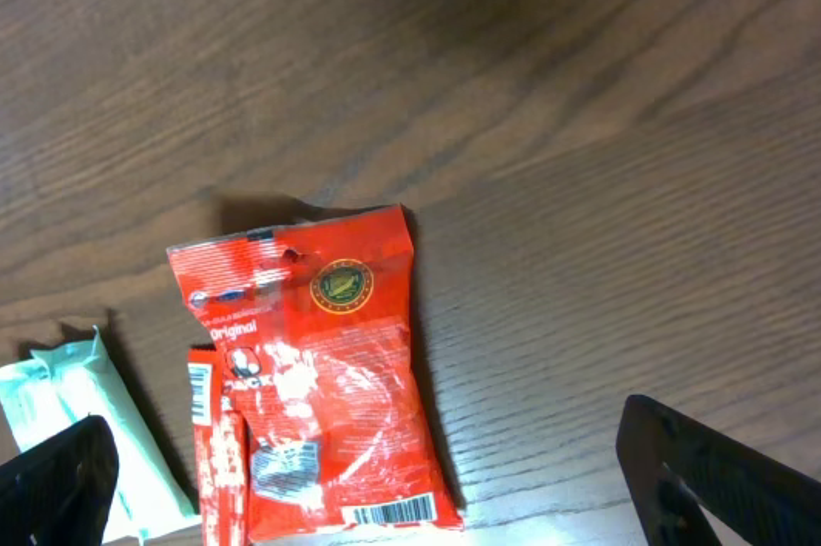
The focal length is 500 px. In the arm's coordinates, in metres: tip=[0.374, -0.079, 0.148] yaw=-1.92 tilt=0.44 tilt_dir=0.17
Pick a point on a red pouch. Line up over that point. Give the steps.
Red pouch: at (293, 290)
Where the gripper would land: (427, 321)
Error right in the image ≈ -0.058 m
Error up in the image ≈ 0.017 m
Image right, in the arm's axes = (cos(yaw), sin(yaw)) = (cos(-1.92), sin(-1.92)) = (-0.342, -0.940)
Image up, in the arm's axes = (-sin(yaw), cos(yaw)) = (0.940, -0.342)
Move = error right × image right + error up × image up = -0.058 × (-0.342, -0.940) + 0.017 × (0.940, -0.342) = (0.036, 0.049) m
Goal = tip + move = (0.374, -0.079) + (0.036, 0.049) = (0.410, -0.030) m
Distance to move = √(0.036² + 0.049²) = 0.061 m
Already lined up (within 0.02 m)? 0.061 ≥ 0.02, so no
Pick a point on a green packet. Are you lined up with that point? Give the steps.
Green packet: at (60, 386)
Where the gripper would land: (427, 321)
Error right in the image ≈ -0.197 m
Error up in the image ≈ -0.042 m
Image right, in the arm's axes = (cos(yaw), sin(yaw)) = (cos(-1.92), sin(-1.92)) = (-0.342, -0.940)
Image up, in the arm's axes = (-sin(yaw), cos(yaw)) = (0.940, -0.342)
Move = error right × image right + error up × image up = -0.197 × (-0.342, -0.940) + (-0.042) × (0.940, -0.342) = (0.028, 0.200) m
Goal = tip + move = (0.374, -0.079) + (0.028, 0.200) = (0.402, 0.121) m
Distance to move = √(0.028² + 0.200²) = 0.202 m
Lined up (within 0.02 m)? 0.202 ≥ 0.02, so no
